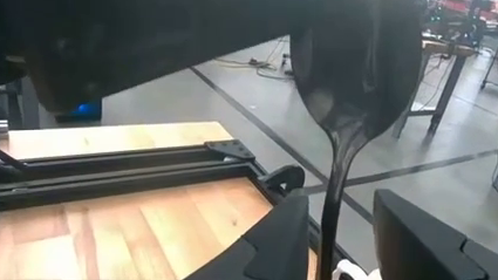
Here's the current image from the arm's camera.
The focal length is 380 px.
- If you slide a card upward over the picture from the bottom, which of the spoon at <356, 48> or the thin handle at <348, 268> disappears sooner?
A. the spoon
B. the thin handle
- B
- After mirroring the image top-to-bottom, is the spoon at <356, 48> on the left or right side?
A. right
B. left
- A
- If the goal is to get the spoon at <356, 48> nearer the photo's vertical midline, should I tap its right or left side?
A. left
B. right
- B
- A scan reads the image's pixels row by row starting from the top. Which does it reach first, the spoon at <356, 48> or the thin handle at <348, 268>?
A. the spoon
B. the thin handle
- A
